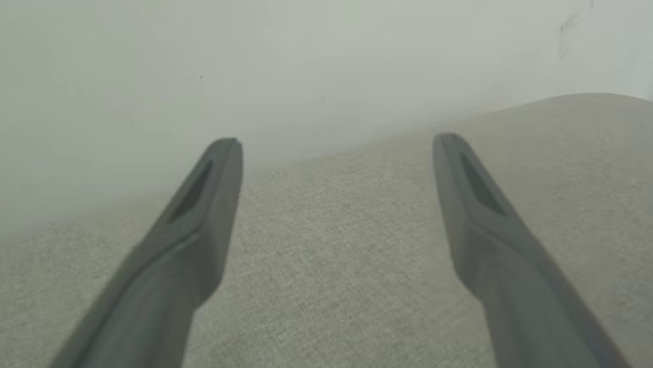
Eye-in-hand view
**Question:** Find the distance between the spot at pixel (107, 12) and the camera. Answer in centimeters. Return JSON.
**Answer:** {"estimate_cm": 35.3}

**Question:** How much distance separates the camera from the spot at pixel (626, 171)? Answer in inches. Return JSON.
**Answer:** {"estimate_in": 13.1}

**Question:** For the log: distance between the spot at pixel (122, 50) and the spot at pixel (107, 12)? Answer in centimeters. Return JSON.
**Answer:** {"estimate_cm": 3.1}

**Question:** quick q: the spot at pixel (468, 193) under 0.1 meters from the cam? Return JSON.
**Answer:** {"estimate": true}

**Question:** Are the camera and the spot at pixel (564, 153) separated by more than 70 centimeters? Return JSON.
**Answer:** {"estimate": false}

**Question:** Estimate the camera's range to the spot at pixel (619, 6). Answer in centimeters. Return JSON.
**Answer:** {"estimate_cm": 70.1}

